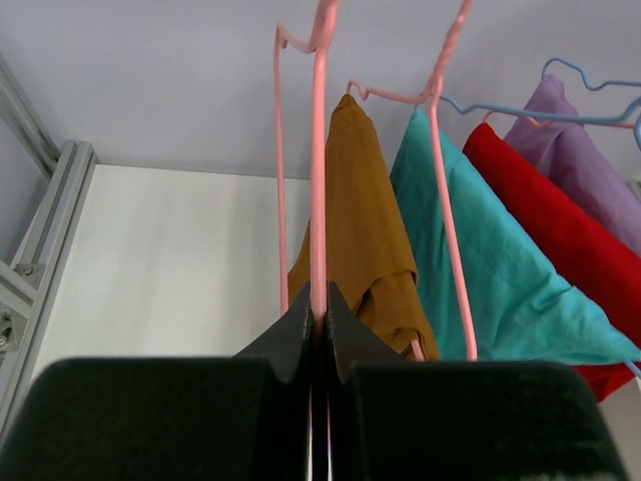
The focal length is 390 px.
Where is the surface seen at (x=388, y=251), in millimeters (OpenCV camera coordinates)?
(46, 5, 283)

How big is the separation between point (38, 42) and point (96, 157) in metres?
0.20

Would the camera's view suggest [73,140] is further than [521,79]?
Yes

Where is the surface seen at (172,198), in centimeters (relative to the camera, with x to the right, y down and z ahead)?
(-25.4, -7.5, 65.6)

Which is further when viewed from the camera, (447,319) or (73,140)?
(73,140)

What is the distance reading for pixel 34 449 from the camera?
0.03m

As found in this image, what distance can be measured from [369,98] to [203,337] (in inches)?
16.71

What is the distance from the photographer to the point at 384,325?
263mm

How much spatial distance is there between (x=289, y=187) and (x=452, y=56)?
330 mm

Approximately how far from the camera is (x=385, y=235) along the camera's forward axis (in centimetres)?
29.2

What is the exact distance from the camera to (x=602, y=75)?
57.1 cm

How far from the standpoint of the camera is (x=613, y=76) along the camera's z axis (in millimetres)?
573

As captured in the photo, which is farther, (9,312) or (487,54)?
(487,54)

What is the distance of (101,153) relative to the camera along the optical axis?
673 millimetres

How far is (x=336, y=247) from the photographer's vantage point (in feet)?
1.15

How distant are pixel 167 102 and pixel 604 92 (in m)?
0.67

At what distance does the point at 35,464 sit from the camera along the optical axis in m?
0.03
